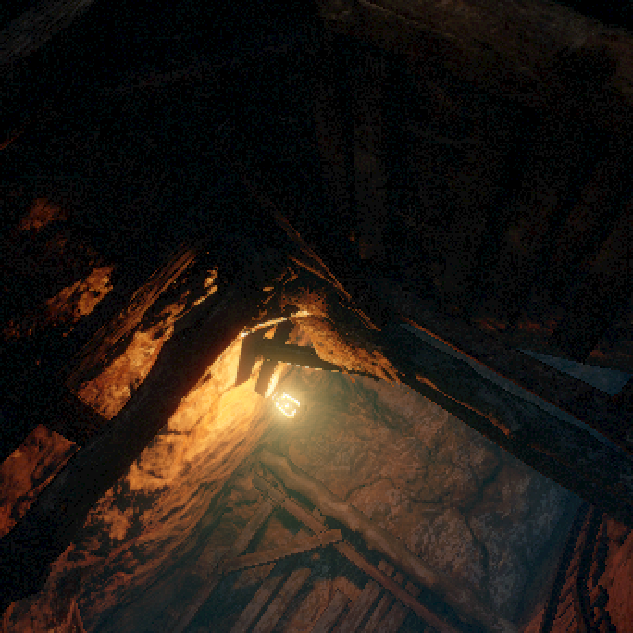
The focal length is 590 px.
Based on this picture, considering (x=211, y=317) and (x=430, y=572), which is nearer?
(x=211, y=317)

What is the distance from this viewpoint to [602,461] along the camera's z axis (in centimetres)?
537

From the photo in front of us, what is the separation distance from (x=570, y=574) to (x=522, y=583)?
2.75 meters

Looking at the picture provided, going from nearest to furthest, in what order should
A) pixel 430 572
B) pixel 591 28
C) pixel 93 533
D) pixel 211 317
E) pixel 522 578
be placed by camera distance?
1. pixel 591 28
2. pixel 211 317
3. pixel 93 533
4. pixel 430 572
5. pixel 522 578

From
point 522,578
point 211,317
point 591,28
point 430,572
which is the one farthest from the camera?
point 522,578

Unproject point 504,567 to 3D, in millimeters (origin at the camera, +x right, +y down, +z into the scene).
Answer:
(3046, 4029, 9625)

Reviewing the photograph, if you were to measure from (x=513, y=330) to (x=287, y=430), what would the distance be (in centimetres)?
606

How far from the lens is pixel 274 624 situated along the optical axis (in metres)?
8.98

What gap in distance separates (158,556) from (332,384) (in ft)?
12.0

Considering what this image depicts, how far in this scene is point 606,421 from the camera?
3.89 metres

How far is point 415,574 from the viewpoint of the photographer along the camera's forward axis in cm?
882

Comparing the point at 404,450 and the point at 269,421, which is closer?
the point at 269,421

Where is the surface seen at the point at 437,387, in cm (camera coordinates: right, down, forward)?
(123, 71, 594)

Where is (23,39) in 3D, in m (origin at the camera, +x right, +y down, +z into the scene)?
(-1.36, -1.29, 2.75)

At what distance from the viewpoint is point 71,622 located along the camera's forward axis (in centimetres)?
680

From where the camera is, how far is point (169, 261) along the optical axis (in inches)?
176

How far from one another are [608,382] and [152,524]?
7.84 metres

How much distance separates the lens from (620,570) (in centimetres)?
543

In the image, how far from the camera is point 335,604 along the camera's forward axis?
354 inches

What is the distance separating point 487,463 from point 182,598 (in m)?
5.51

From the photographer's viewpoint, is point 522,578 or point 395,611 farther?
point 522,578

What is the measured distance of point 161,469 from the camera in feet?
22.3

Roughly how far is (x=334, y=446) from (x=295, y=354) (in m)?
4.13
